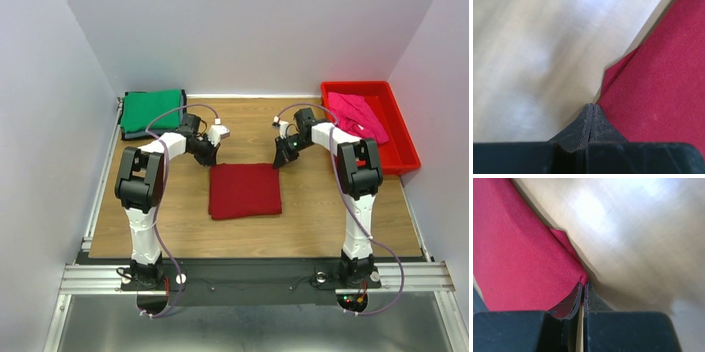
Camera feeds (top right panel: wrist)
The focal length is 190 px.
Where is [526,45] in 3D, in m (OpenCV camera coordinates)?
(-0.046, -0.030, 0.142)

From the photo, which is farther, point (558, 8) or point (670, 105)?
point (670, 105)

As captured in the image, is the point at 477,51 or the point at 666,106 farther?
the point at 666,106

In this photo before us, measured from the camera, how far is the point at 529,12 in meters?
0.137

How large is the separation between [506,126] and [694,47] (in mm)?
166

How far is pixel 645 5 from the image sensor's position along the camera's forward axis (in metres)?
0.144

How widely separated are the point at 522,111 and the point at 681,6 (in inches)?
5.93

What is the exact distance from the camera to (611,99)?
0.501ft

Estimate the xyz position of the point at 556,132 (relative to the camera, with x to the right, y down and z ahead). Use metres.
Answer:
(-0.027, 0.038, 0.157)

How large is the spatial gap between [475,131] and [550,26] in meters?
0.100

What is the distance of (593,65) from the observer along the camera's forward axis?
0.149 m

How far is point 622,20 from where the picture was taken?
14.5 cm

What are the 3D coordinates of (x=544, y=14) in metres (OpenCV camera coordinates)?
(-0.032, -0.053, 0.139)

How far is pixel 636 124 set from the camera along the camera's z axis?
15.6 centimetres

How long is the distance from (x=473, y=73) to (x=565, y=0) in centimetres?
8.7

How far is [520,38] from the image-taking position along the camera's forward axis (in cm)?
14.0

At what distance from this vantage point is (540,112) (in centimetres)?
15.3

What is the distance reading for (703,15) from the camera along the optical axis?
0.142m

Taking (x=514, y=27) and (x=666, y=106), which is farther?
(x=666, y=106)

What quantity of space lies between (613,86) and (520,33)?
0.265 ft

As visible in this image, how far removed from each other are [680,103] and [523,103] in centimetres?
13.4
